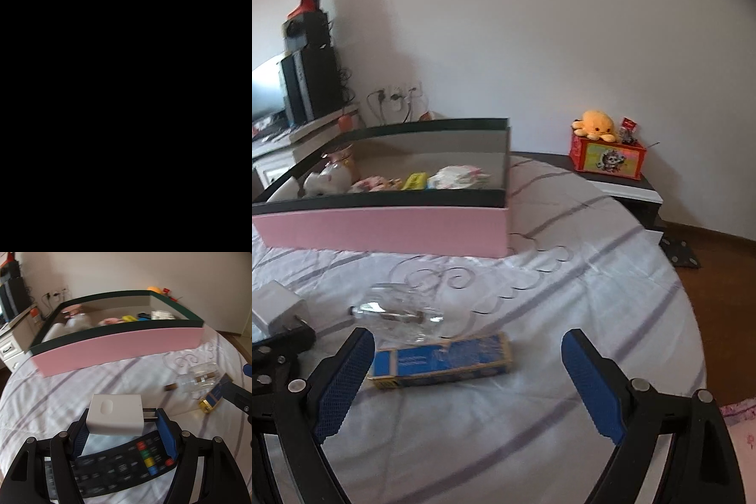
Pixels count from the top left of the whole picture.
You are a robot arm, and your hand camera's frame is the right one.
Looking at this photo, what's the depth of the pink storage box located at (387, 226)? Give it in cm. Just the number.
18.9
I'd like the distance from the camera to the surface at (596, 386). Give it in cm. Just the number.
8.0
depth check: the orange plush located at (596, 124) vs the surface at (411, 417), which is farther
orange plush located at (596, 124)
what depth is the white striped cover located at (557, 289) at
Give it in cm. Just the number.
18.1
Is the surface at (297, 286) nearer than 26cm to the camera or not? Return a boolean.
True
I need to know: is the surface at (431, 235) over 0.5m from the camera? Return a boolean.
False
